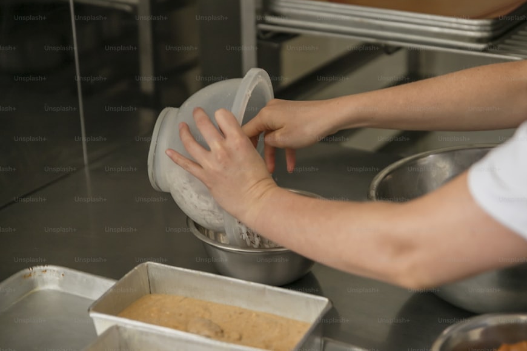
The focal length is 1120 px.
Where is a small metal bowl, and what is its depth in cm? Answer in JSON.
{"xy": [252, 258], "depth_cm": 153.0}
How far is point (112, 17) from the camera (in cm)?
198.6
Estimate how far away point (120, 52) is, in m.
2.028
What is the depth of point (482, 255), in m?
1.180
